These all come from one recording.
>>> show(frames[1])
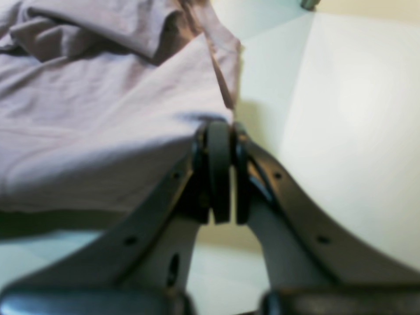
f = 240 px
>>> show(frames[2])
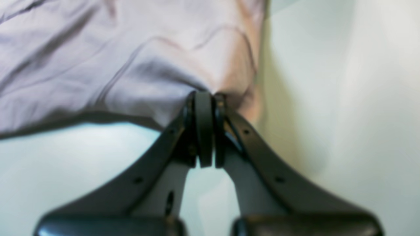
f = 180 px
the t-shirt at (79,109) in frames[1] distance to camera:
23 centimetres
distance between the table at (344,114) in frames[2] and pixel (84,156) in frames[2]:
26 centimetres
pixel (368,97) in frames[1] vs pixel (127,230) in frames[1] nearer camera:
Pixel (127,230) in frames[1]
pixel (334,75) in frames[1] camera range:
30 centimetres
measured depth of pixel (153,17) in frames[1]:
25 centimetres
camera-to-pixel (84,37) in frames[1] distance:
26 centimetres
